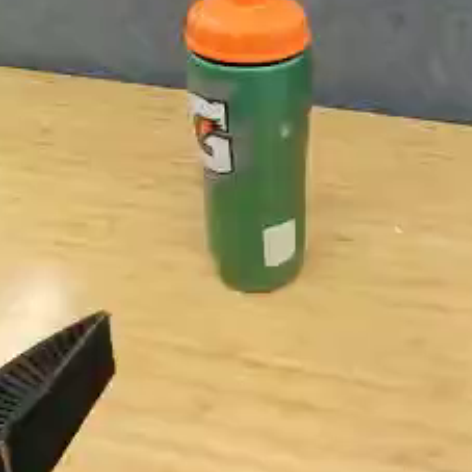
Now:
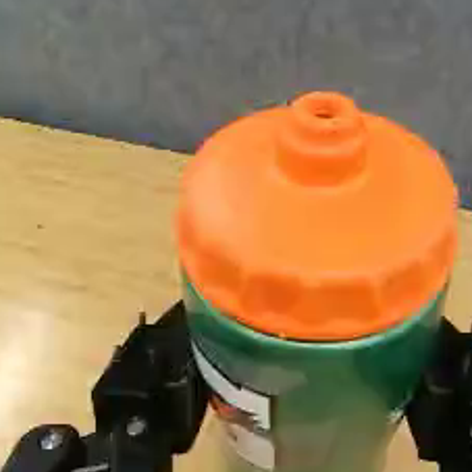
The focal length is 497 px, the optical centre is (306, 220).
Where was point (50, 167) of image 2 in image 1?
[51, 97]
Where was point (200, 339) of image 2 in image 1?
moved
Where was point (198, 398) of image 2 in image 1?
moved
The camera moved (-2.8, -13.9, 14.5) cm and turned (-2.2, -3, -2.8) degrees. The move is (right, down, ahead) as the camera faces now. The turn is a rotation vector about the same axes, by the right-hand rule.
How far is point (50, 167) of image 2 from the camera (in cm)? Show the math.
Match in image 1: (51, 97)
Lens distortion: small
Without the rotation = (51, 97) rotated by (2.2, 3, 2.8) degrees = (87, 68)
Disparity in y = 68 - 167 = -99 px
Pixels from centre = 68 - 220 = -152 px
Depth = (focal length * move down - pixels from centre * move ahead) / disparity = (497 * (-13.9) - (-152) * 14.5) / (-99) = (-6908.3 - (-2204)) / (-99) = -4704.3 / (-99) = 47.5 cm
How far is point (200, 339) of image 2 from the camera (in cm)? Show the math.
Match in image 1: it moved, so can't triangulate
Depth by eye ~ 13.2 cm
